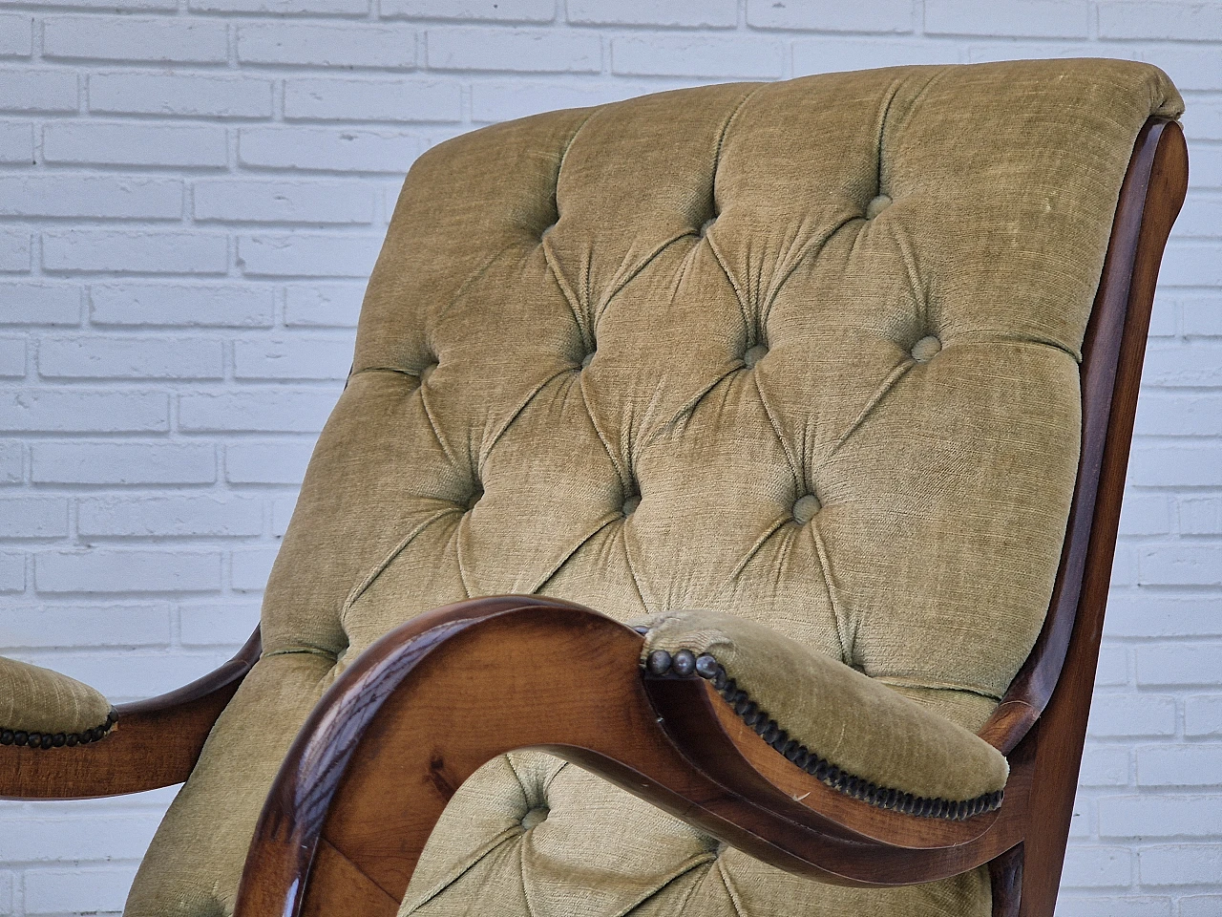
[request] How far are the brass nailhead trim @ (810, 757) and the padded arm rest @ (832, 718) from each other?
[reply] around 0.03 meters
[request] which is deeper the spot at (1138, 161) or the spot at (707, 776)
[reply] the spot at (1138, 161)
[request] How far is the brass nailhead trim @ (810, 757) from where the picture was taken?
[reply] around 1.15 meters
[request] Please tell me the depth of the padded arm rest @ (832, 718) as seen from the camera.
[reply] around 1.15 meters
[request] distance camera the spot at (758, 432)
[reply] around 1.66 meters
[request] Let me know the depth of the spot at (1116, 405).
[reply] around 1.57 meters
